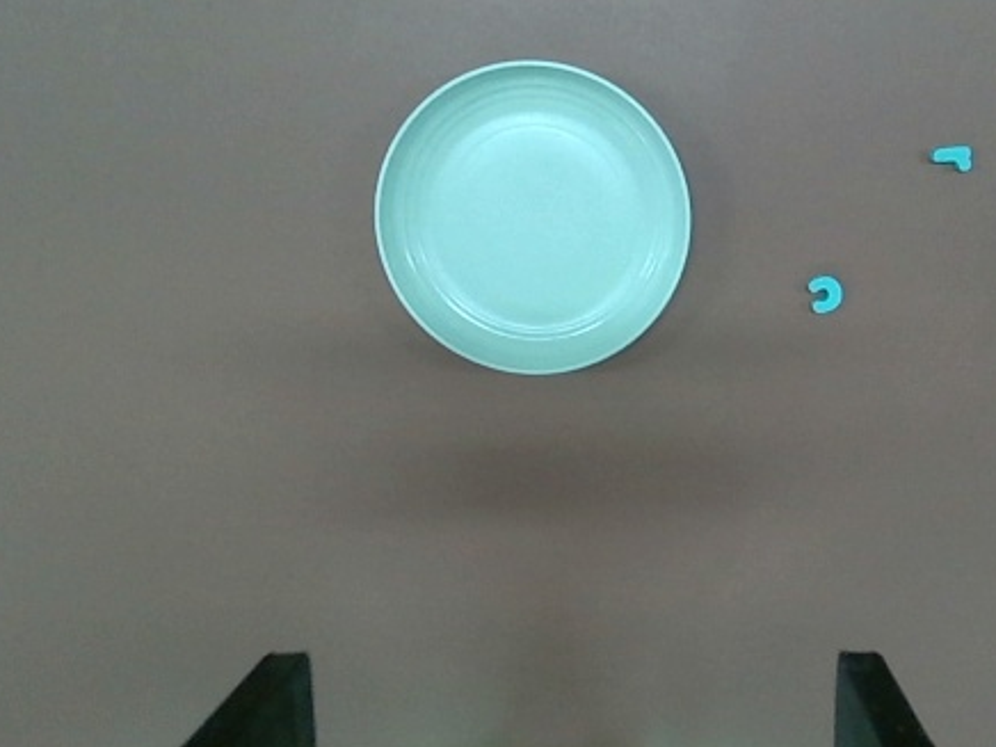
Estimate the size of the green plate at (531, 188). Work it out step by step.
True size ≈ 19.6 cm
Opposite edges: (375, 218), (688, 218)
Apparent size = 688 − 375 = 313 px
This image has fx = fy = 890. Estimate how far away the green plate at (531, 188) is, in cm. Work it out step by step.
Depth = focal length × true size / apparent size = 890 × 19.6 / 313 = 55.7 cm
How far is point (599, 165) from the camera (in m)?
0.569
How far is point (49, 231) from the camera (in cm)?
57.1
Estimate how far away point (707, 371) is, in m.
0.613
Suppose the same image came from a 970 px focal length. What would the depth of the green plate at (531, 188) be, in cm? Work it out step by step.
Depth = focal length × true size / apparent size = 970 × 19.6 / 313 = 60.7 cm
